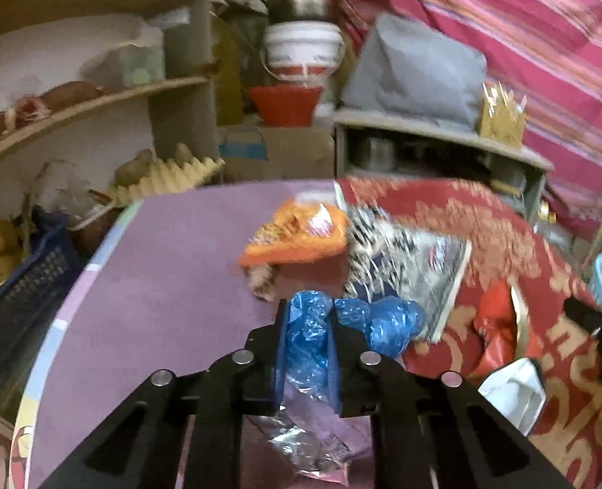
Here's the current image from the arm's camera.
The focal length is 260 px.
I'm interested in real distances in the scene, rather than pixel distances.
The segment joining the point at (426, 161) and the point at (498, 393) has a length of 104.0 cm.
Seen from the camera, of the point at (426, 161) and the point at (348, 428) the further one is the point at (426, 161).
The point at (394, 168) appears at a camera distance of 87.8 cm.
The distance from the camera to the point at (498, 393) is 9.4 cm.
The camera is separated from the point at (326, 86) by 84.5 cm.
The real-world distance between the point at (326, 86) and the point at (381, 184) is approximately 63.2 cm.
